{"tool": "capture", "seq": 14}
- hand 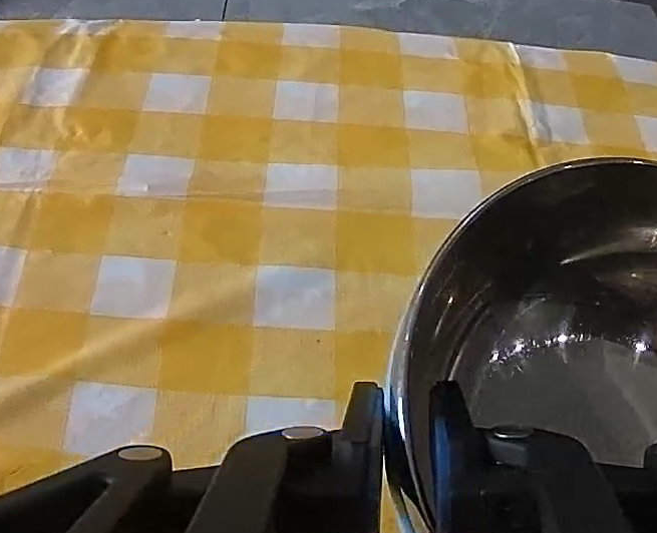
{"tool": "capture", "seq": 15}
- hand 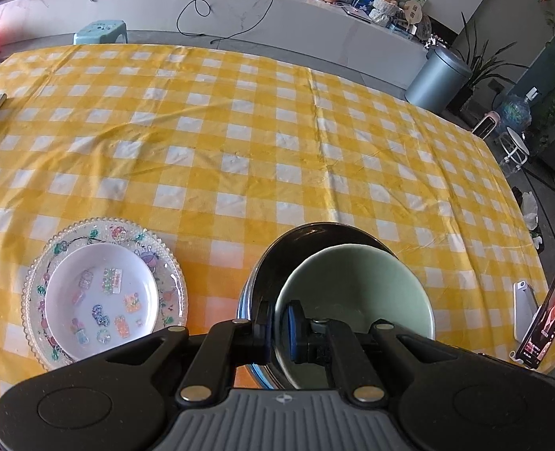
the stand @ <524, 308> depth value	0.34 m
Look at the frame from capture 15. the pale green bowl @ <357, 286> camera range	0.17 m
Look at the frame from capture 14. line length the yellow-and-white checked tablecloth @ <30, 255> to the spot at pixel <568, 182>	0.21 m
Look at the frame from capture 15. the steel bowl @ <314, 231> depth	0.18 m
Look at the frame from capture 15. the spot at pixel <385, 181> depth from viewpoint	0.38 m
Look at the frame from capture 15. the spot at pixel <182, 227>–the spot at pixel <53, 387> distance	0.22 m
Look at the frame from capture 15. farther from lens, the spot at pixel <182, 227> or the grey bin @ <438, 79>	The grey bin @ <438, 79>
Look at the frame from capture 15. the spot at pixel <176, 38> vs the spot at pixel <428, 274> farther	The spot at pixel <176, 38>
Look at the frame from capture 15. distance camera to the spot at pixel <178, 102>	0.35 m
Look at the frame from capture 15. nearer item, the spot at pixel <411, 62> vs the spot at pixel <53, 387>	The spot at pixel <53, 387>
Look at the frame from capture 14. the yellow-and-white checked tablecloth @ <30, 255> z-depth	0.28 m
